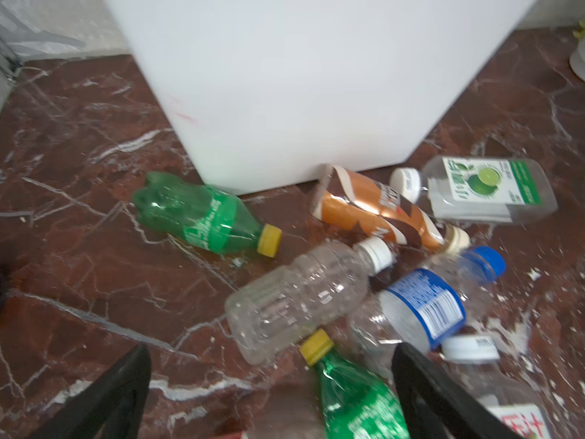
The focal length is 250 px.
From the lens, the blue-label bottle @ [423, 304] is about 21.8 cm away.
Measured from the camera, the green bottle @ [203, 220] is 23.3 cm away.
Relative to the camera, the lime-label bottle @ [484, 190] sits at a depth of 28.7 cm.
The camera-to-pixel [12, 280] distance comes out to 25.4 cm.
